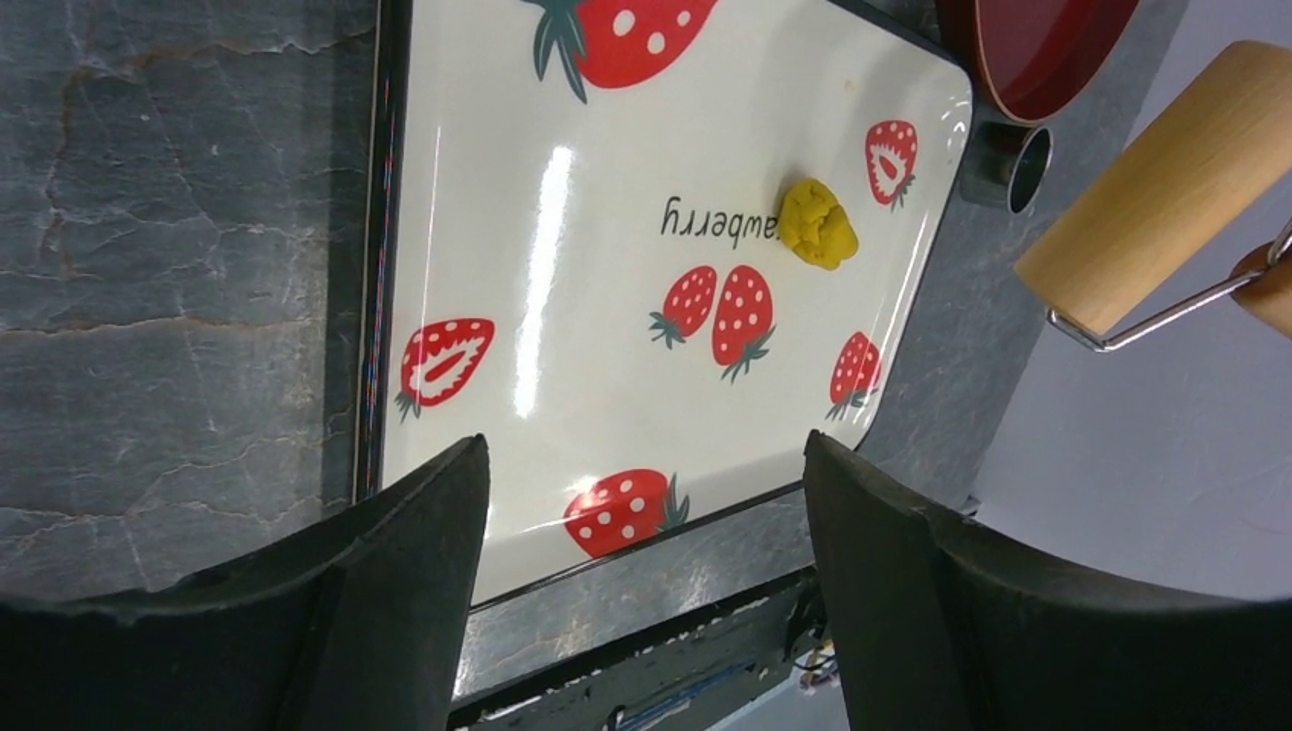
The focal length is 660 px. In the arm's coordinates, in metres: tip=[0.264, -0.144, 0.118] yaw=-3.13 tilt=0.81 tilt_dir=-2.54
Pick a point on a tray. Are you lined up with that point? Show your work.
Tray: at (611, 328)
Where the gripper would land if lowered vertically: (438, 314)
Offset right in the image: about 0.074 m
Offset up in the image: about -0.026 m
Image right, in the arm's axes = (cos(yaw), sin(yaw)) = (cos(-3.13), sin(-3.13)) = (-1.000, -0.012)
Image up, in the arm's axes = (-sin(yaw), cos(yaw)) = (0.012, -1.000)
Move = offset right * image right + offset up * image up = 0.074 * (-1.000, -0.012) + (-0.026) * (0.012, -1.000) = (-0.074, 0.025) m
Target = tip + move = (0.264, -0.144) + (-0.074, 0.025) = (0.190, -0.119) m
Length of the move = sqrt((-0.074)^2 + 0.025^2) = 0.078 m
Lined up (within 0.02 m)? 0.078 >= 0.02, so no
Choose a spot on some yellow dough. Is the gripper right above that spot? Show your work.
Yellow dough: at (814, 227)
Where the gripper would land if lowered vertically: (438, 314)
Offset right in the image: about 0.172 m
Offset up in the image: about 0.005 m
Image right, in the arm's axes = (cos(yaw), sin(yaw)) = (cos(-3.13), sin(-3.13)) = (-1.000, -0.012)
Image up, in the arm's axes = (-sin(yaw), cos(yaw)) = (0.012, -1.000)
Move = offset right * image right + offset up * image up = 0.172 * (-1.000, -0.012) + 0.005 * (0.012, -1.000) = (-0.172, -0.007) m
Target = tip + move = (0.264, -0.144) + (-0.172, -0.007) = (0.092, -0.151) m
Length of the move = sqrt((-0.172)^2 + (-0.007)^2) = 0.172 m
Lined up (within 0.02 m)? 0.172 >= 0.02, so no
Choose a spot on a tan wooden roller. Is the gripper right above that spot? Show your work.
Tan wooden roller: at (1208, 156)
Where the gripper would land if lowered vertically: (438, 314)
Offset right in the image: about 0.194 m
Offset up in the image: about 0.051 m
Image right, in the arm's axes = (cos(yaw), sin(yaw)) = (cos(-3.13), sin(-3.13)) = (-1.000, -0.012)
Image up, in the arm's axes = (-sin(yaw), cos(yaw)) = (0.012, -1.000)
Move = offset right * image right + offset up * image up = 0.194 * (-1.000, -0.012) + 0.051 * (0.012, -1.000) = (-0.193, -0.053) m
Target = tip + move = (0.264, -0.144) + (-0.193, -0.053) = (0.071, -0.197) m
Length of the move = sqrt((-0.193)^2 + (-0.053)^2) = 0.200 m
Lined up (within 0.02 m)? 0.200 >= 0.02, so no
